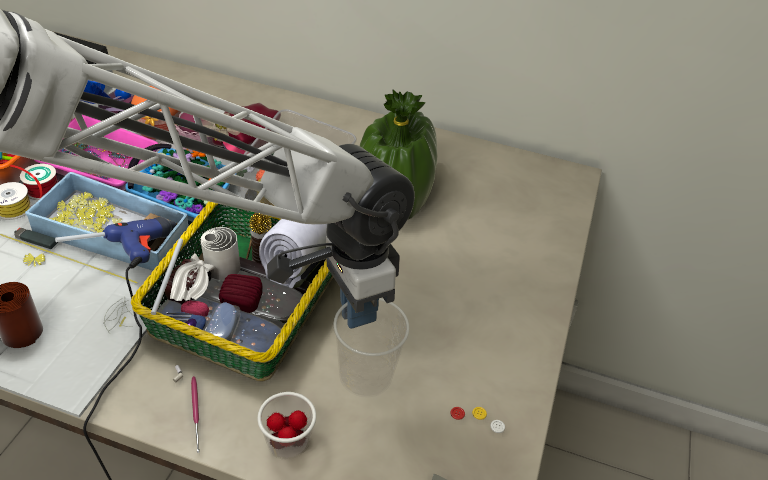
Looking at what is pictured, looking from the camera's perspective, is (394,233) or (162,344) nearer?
(394,233)

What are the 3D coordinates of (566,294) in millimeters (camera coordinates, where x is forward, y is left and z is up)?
(1258, -314, -94)

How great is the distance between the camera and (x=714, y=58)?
1.335 metres

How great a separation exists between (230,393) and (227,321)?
4.23 inches

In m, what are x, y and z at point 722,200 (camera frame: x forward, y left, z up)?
(1.512, -0.700, 0.082)

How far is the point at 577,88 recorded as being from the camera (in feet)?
4.793

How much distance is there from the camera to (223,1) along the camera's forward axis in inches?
63.27

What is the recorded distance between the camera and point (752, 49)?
1303 mm

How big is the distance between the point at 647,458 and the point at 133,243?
4.645ft

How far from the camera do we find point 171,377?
107.7 cm

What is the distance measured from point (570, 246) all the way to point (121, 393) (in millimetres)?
808

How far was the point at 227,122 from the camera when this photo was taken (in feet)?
2.009

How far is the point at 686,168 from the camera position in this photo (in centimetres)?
149.3

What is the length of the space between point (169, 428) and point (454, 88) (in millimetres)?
912

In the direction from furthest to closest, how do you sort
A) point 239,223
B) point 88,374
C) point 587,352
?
point 587,352
point 239,223
point 88,374

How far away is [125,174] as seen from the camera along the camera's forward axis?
573mm

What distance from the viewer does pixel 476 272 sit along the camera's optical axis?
1282 millimetres

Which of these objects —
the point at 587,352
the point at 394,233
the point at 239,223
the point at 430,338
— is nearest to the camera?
the point at 394,233

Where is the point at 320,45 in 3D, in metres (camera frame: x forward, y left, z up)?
(1.596, 0.139, 0.425)

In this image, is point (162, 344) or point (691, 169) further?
point (691, 169)

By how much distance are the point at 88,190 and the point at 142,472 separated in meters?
0.781

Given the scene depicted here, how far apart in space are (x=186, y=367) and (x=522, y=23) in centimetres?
89.0

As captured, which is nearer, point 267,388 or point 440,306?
point 267,388
